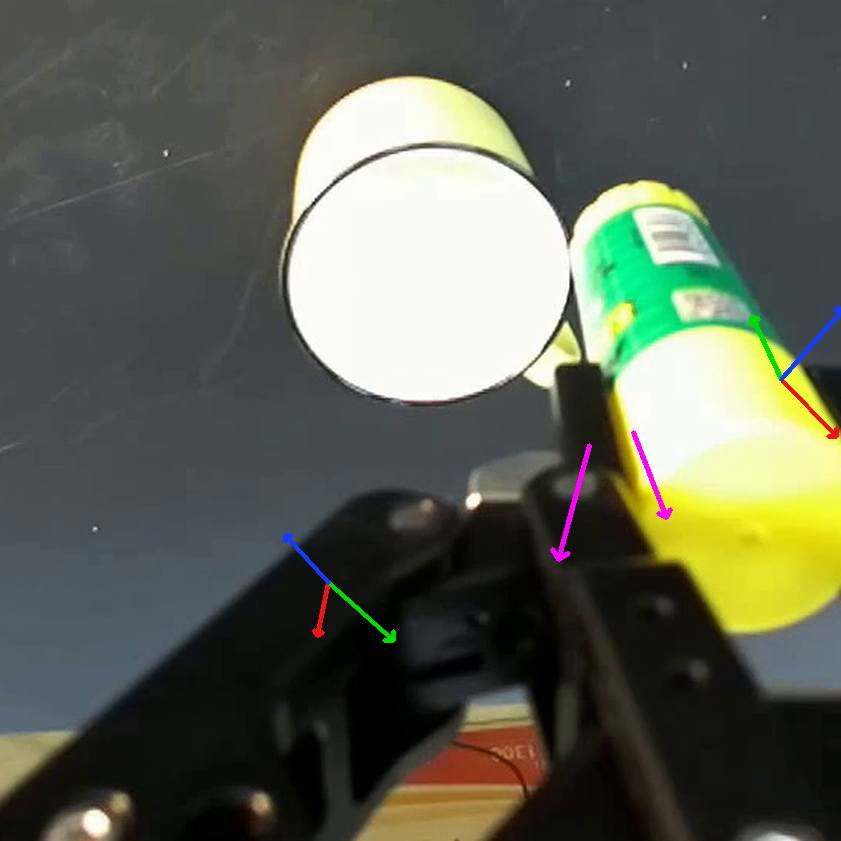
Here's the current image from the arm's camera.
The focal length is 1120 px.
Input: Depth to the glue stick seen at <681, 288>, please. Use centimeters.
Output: 17.0 centimetres.
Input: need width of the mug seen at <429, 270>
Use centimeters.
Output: 8.8 centimetres.
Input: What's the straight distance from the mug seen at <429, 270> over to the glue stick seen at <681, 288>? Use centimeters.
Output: 19.5 centimetres.
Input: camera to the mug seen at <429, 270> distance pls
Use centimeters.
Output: 35.8 centimetres.
